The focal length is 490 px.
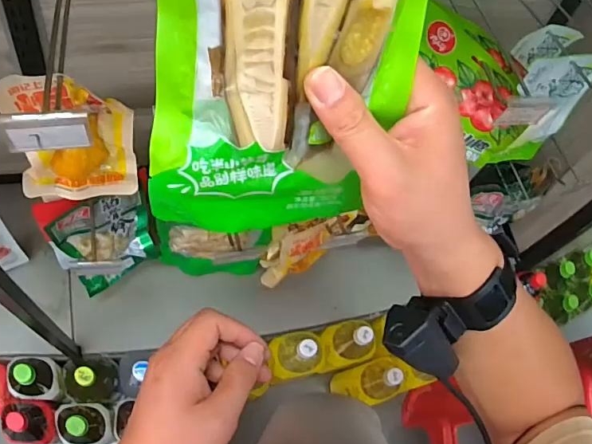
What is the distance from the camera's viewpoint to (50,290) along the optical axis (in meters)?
0.757

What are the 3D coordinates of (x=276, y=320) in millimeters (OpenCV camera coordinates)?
(-32, 183, 893)

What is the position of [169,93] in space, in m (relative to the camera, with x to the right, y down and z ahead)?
(-0.066, -0.066, 0.242)

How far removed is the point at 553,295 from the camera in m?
1.048

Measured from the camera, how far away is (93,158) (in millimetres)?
437

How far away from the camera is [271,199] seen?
295 millimetres

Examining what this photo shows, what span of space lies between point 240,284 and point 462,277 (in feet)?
1.956

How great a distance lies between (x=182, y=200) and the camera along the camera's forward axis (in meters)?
0.279

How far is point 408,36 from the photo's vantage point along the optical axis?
233 millimetres

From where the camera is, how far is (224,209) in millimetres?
291

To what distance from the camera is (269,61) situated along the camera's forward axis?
0.222 metres

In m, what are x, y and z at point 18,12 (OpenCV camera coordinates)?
(-0.327, -0.239, 0.471)

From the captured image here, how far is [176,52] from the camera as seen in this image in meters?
0.225
